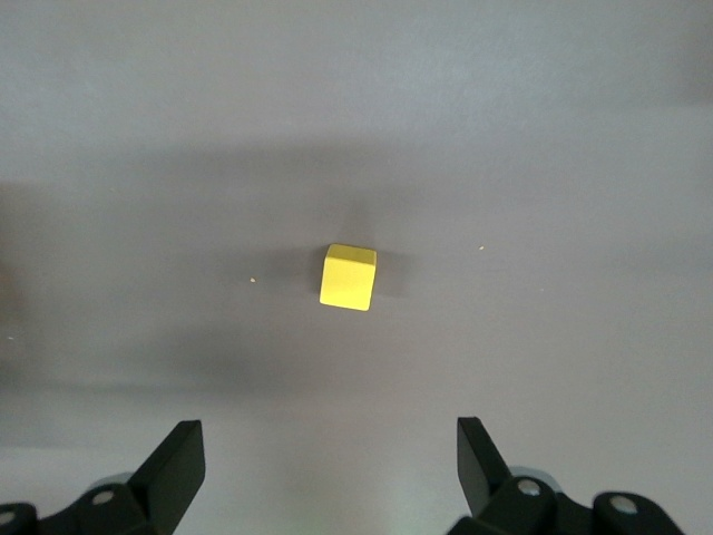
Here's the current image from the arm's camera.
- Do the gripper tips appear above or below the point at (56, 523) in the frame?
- Above.
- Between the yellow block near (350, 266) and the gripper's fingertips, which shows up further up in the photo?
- The yellow block near (350, 266).
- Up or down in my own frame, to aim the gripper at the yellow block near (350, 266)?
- Up.
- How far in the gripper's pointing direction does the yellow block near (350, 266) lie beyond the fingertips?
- 25.3cm.
